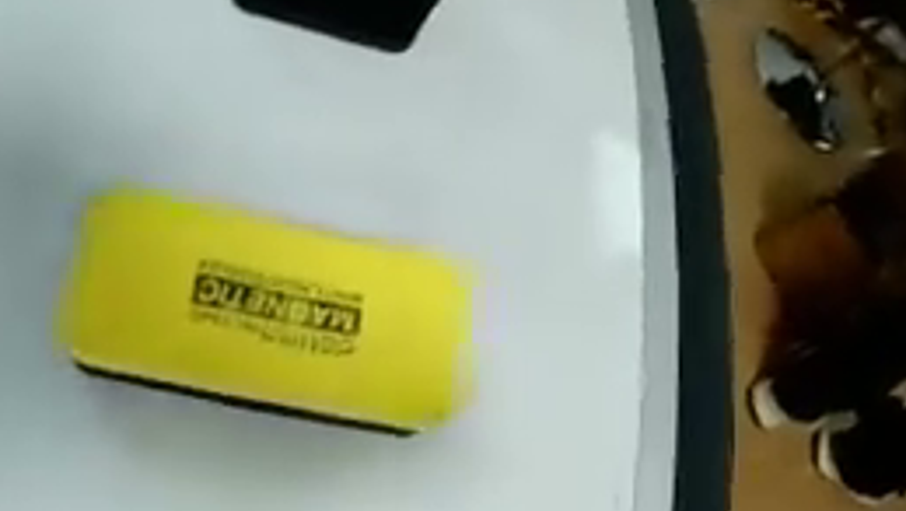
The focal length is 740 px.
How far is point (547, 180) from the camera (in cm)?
27.0
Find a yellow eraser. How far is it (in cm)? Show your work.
Location: (194, 295)
Endpoints: (74, 272), (468, 353)
Size in pixels = √((468 - 74)² + (353 - 272)²) = 402 px
Physical size ≈ 10.9 cm
Distance = focal length × physical size / size in pixels = 740 × 10.9 / 402 = 20.1 cm
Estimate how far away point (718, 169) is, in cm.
31.0
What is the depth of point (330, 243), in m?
0.20
